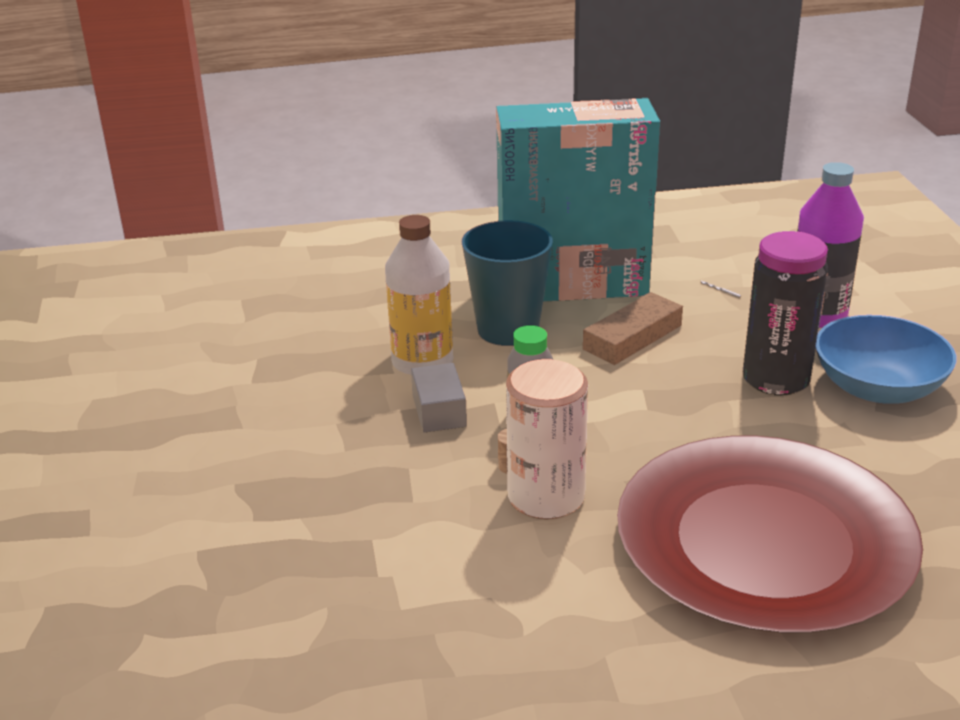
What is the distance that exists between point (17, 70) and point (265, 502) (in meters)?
3.75

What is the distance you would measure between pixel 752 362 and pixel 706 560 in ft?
0.85

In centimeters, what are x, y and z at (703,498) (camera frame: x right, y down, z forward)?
(18.9, 11.7, 102.9)

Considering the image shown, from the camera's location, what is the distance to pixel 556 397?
37.53 inches

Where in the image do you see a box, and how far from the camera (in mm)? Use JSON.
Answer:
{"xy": [632, 328], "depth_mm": 1224}

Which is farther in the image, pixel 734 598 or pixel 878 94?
pixel 878 94

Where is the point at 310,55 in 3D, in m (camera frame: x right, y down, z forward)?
(-0.629, -1.129, 4.501)

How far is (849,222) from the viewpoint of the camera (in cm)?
120.3

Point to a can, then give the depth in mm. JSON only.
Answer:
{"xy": [546, 438], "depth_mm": 967}

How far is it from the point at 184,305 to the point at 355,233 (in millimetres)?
242

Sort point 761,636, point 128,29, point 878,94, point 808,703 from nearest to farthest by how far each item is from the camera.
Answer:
point 808,703
point 761,636
point 128,29
point 878,94

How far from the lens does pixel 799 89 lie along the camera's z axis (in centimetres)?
417.4

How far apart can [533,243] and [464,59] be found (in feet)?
11.21

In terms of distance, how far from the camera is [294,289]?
1361 millimetres

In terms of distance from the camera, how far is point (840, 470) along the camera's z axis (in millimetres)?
1038

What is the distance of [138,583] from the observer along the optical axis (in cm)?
96.3

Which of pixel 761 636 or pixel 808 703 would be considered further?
pixel 761 636

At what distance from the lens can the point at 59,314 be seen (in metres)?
1.33

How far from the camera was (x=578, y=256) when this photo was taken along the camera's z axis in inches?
51.04
